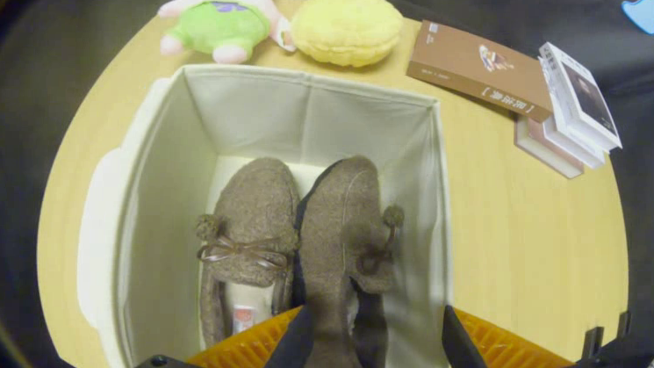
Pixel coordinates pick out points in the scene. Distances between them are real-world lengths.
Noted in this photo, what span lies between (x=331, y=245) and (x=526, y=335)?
1.149 feet

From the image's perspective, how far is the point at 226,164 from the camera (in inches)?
12.47

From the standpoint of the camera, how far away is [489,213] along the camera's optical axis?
35.6 centimetres

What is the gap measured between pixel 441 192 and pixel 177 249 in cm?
21.9

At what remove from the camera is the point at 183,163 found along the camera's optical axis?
22.7 cm

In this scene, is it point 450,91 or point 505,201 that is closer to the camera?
point 505,201

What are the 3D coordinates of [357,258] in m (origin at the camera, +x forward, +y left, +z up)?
(0.199, -0.021, -0.061)

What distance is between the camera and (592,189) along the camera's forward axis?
0.423 meters

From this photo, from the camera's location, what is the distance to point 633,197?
0.562m

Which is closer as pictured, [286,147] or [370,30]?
[286,147]

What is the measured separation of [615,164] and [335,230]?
1.132 meters

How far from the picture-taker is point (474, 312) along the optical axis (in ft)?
0.972

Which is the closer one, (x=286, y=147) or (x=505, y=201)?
(x=286, y=147)

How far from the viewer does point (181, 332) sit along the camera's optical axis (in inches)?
8.09

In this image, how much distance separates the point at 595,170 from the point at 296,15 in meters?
0.718

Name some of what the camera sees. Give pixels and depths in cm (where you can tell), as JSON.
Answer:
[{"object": "open cream fabric storage box", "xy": [165, 168], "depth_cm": 19.4}, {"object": "box lid", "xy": [90, 229]}, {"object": "yellow round cushion", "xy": [347, 25], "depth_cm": 33.5}, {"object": "brown book", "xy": [477, 67], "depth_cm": 40.0}]

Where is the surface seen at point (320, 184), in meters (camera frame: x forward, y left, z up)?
(0.238, 0.005, -0.001)

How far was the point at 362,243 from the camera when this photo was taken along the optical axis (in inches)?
8.03
